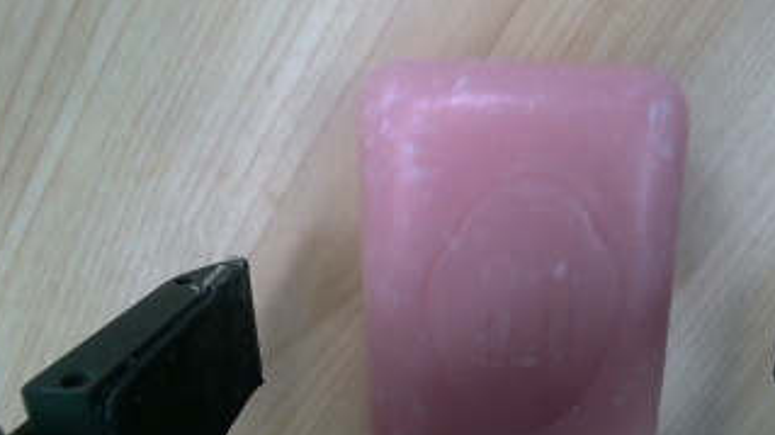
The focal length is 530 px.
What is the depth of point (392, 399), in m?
0.088
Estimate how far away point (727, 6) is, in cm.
10.1
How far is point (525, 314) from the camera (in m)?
0.084
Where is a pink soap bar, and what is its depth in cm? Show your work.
Pixel: (523, 156)
Edges: (365, 283), (671, 283)
Size in pixels = 671 - 365 = 306 px
Real size ≈ 5.0 cm
Distance from the camera = focal length × real size / size in pixels = 530 × 5.0 / 306 = 8.7 cm
